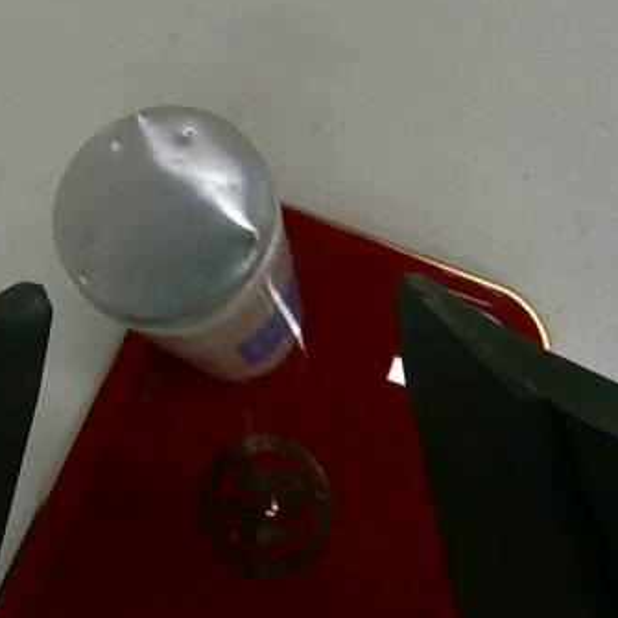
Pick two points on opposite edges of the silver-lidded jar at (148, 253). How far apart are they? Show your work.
Real size ≈ 5.4 cm
Endpoints: (67, 271), (282, 225)
Apparent size = √((282 - 67)² + (271 - 225)²) = 220 px
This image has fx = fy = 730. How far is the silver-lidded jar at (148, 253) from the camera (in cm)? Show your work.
Depth = focal length · real size / apparent size = 730 · 5.4 / 220 = 17.9 cm
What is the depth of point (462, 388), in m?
0.105
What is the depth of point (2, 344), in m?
0.122
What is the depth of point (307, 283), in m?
0.323
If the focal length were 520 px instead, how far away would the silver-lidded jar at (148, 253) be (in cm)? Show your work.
Depth = focal length · real size / apparent size = 520 · 5.4 / 220 = 12.8 cm
